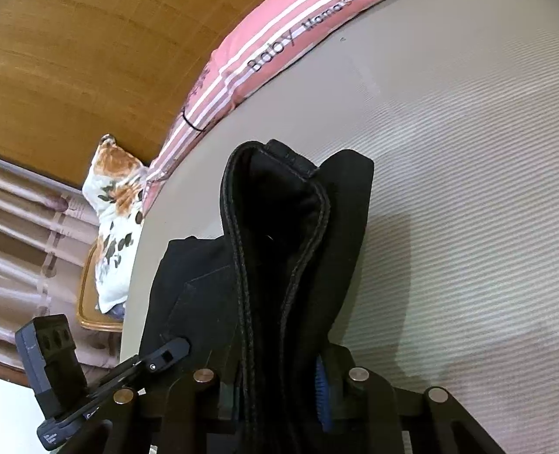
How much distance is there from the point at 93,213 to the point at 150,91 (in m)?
0.716

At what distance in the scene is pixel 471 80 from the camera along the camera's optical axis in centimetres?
14.8

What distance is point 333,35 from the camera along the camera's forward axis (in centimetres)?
32.1

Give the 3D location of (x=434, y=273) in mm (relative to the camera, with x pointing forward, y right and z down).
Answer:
(136, 90, 25)

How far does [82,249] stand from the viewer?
3.213ft

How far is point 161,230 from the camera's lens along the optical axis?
1.855ft

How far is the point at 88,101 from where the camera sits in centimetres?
60.1

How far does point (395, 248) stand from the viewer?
0.160m

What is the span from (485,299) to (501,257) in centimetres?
2.4

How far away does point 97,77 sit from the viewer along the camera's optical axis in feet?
1.741

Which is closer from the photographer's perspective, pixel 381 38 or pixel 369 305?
pixel 369 305

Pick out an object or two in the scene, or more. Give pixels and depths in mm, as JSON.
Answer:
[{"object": "floral cushion", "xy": [119, 203], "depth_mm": 872}]

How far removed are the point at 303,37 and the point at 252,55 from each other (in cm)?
8.7

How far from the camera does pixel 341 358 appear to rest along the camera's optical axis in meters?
0.086

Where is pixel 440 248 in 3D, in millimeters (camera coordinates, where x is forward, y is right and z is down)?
(138, 95, 10)

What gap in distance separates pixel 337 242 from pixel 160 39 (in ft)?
2.164

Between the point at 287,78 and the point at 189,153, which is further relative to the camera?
the point at 189,153

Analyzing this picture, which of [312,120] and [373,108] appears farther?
[312,120]
